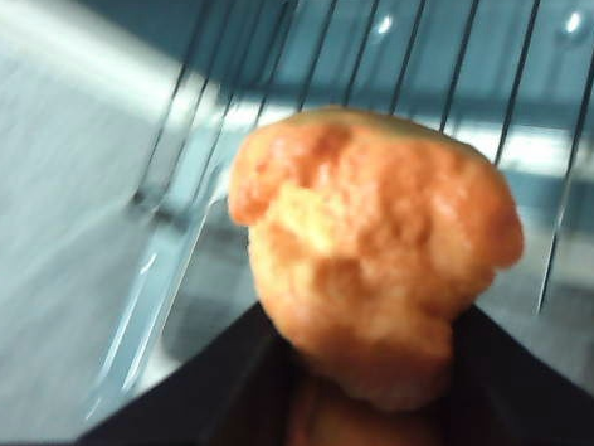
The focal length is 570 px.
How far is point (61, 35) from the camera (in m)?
0.253
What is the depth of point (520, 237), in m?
0.094
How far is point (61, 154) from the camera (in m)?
0.486
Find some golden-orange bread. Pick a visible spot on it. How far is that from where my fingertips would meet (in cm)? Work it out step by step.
Where the fingertips would meet: at (364, 289), depth ≈ 12.3 cm
Golden-orange bread: at (381, 223), depth ≈ 8.4 cm
Ahead = object depth − fingertip depth = 8.4 − 12.3 = -3.9 cm
Right of the fingertips ≈ 0.2 cm
Down from the fingertips ≈ -1.9 cm
Distance = √(ahead² + right² + down²) = √((-3.9)² + 0.2² + (-1.9)²) = 4.3 cm
